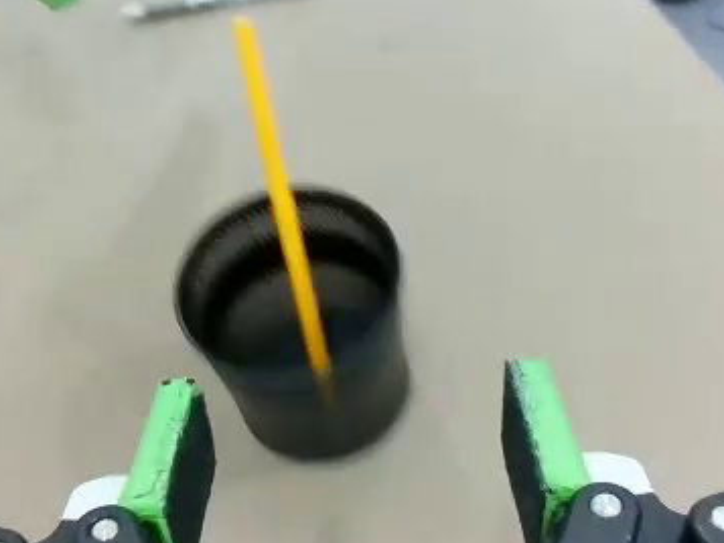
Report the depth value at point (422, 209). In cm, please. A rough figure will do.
38
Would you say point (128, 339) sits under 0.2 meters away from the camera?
No
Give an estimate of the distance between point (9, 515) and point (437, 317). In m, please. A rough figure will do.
0.23
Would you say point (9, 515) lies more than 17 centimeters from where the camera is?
Yes
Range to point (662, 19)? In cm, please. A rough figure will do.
44
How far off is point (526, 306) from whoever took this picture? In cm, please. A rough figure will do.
35
